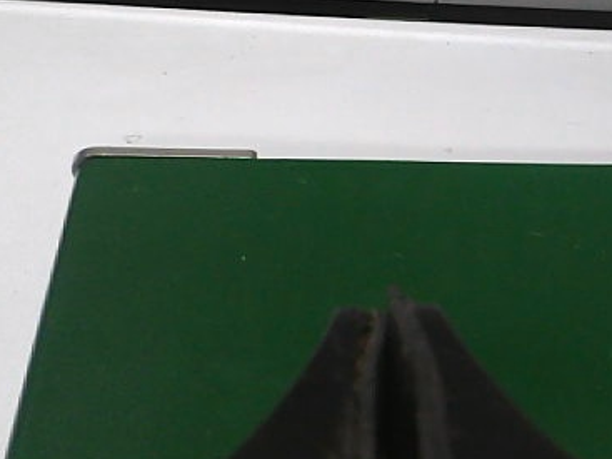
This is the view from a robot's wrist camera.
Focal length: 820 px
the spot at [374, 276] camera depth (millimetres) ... 337
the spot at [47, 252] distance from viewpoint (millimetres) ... 424
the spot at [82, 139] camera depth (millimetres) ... 470
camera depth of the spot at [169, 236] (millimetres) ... 348
